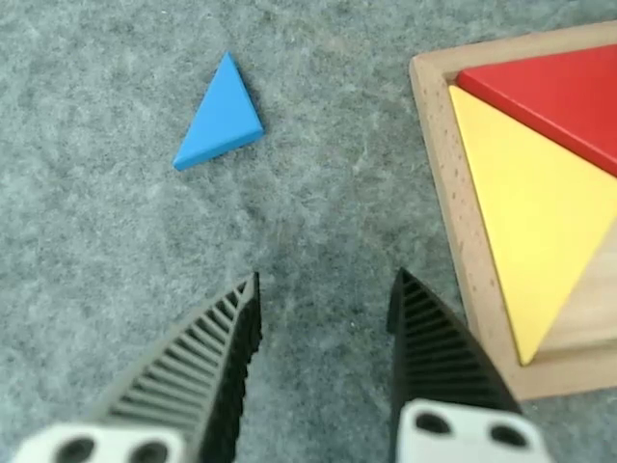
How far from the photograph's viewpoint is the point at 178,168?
0.153 m

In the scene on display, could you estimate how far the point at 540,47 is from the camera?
5.81 inches

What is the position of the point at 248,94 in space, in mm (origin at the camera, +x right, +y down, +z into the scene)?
(-18, -47, 158)

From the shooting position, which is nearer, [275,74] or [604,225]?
[604,225]

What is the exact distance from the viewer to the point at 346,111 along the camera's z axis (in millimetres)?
154

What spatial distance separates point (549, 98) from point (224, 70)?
0.361ft

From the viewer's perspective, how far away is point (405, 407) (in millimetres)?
77

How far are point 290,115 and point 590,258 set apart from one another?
0.106 m

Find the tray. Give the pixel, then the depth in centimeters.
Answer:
[439, 144], 14.5 centimeters

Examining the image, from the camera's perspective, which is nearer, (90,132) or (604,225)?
(604,225)

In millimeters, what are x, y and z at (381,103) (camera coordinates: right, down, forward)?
(29, -43, 154)

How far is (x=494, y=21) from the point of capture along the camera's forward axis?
0.156 meters

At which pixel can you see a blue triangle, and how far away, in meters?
[220, 116], 0.153 meters

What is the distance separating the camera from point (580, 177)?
0.138 meters

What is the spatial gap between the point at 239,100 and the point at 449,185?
0.251 ft

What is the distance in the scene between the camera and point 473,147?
143mm

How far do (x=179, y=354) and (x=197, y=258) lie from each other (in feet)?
0.189

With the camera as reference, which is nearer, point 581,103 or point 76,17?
point 581,103

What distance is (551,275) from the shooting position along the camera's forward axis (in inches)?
5.24
